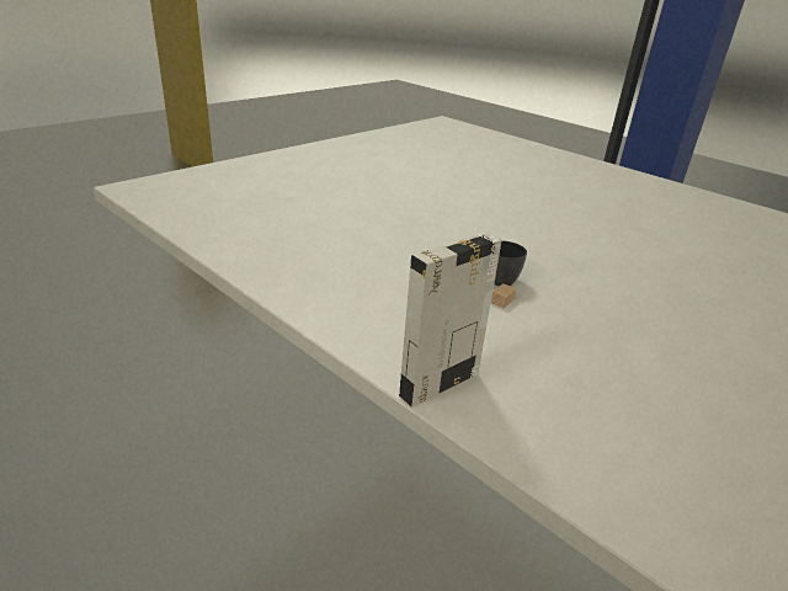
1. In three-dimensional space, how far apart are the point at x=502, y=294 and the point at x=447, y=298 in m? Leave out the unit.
0.270
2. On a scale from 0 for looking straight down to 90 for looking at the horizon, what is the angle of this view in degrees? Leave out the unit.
59
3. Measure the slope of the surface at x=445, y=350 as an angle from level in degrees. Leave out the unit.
90
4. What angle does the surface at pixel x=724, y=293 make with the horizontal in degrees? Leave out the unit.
0
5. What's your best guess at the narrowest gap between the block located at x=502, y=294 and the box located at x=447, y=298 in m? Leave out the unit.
0.162
